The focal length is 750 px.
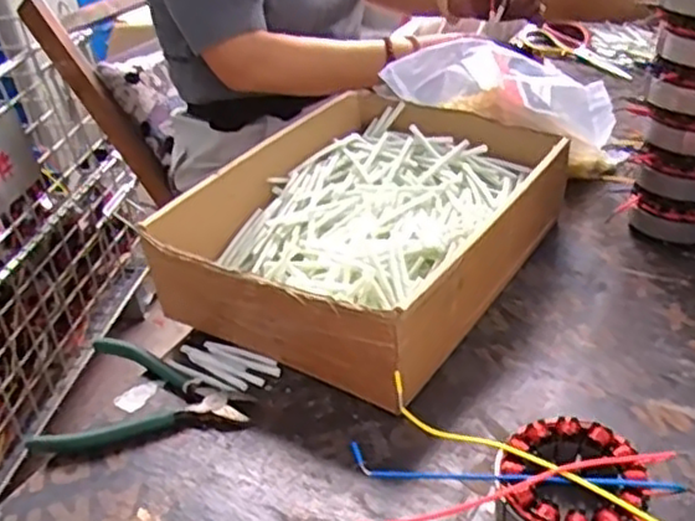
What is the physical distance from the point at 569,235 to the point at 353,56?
38.2 cm

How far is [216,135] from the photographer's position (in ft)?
3.41

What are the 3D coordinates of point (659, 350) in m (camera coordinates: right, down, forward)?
(0.237, 0.068, 0.567)

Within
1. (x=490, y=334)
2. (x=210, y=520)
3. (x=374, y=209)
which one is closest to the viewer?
(x=210, y=520)

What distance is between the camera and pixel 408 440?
508 mm

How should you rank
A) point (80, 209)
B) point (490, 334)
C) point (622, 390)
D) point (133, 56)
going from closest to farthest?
point (622, 390) < point (490, 334) < point (133, 56) < point (80, 209)

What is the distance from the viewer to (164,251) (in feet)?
1.83

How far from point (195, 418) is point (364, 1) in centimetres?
79.5

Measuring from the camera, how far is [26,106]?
1.23m

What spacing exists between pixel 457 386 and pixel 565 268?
0.590 feet

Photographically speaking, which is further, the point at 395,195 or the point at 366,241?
the point at 395,195

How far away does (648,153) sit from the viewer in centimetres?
66.0

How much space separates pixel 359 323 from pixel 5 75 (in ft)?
2.96

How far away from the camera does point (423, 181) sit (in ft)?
2.29

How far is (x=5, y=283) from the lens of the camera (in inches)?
42.85

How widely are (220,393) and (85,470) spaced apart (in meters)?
0.10

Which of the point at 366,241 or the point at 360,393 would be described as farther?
the point at 366,241

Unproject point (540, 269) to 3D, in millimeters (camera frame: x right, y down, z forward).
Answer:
(171, 8, 665)

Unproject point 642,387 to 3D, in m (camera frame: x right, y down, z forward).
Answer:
(0.212, 0.092, 0.539)

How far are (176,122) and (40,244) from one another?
0.28 m

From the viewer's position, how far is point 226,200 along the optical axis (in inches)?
25.75

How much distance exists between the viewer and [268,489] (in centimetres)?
48.3
